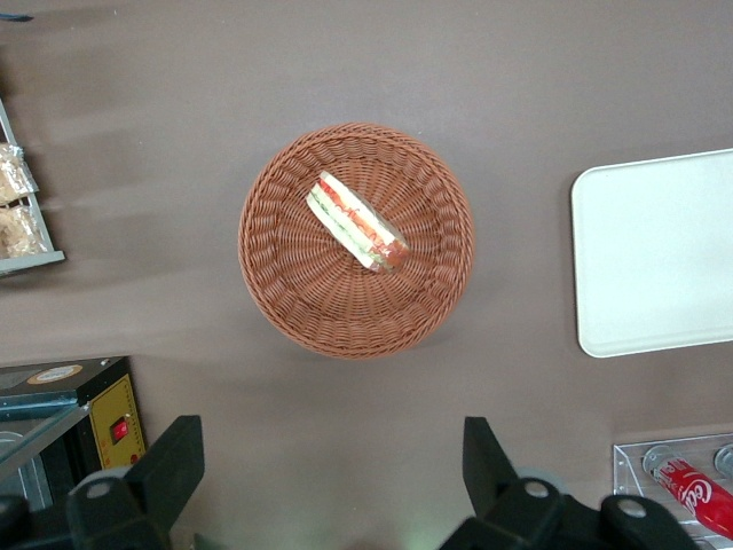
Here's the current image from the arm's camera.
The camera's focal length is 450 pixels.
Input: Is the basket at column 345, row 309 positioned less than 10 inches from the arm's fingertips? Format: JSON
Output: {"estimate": false}
